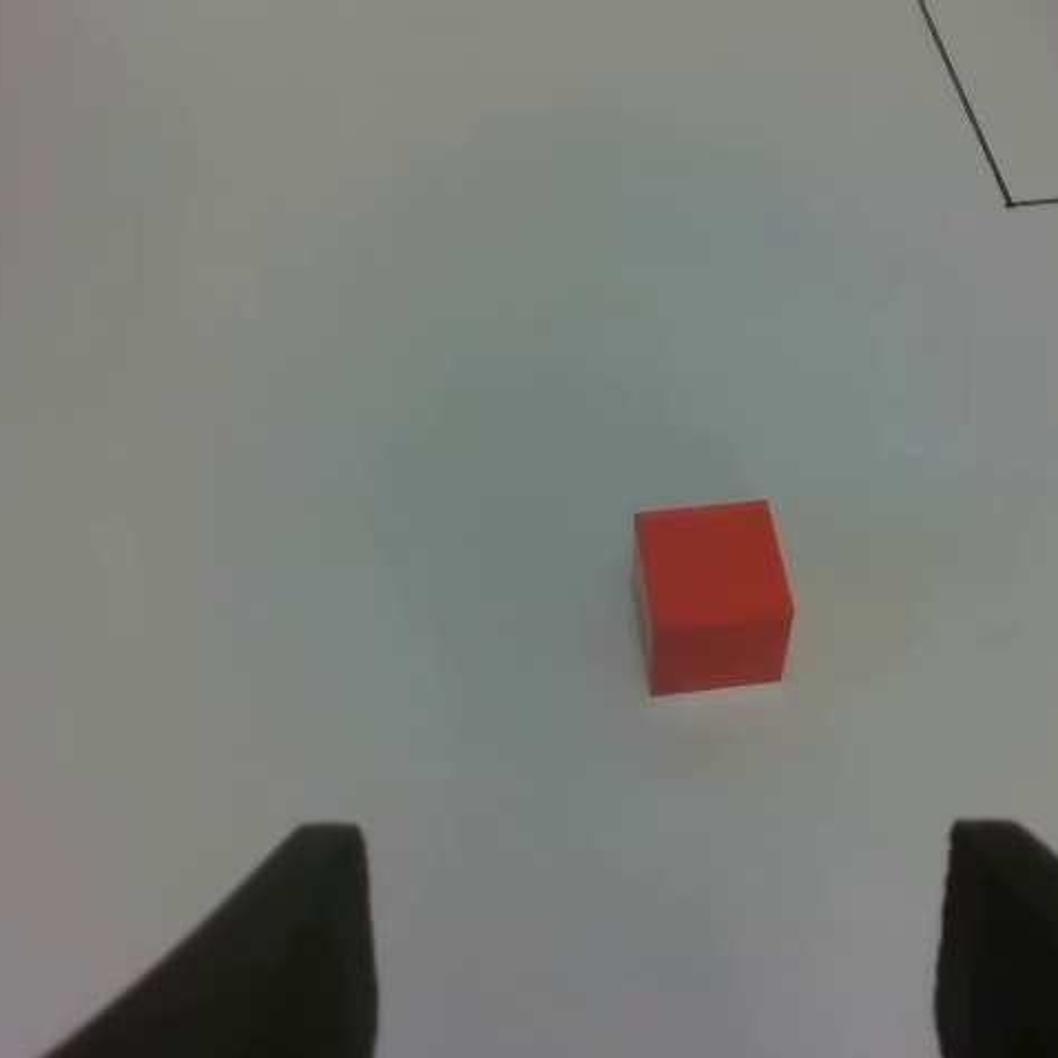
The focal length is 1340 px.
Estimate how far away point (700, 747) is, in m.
0.37
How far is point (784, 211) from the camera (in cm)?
52.2
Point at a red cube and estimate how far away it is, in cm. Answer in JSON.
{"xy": [711, 594], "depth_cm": 35.3}
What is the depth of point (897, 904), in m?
0.34
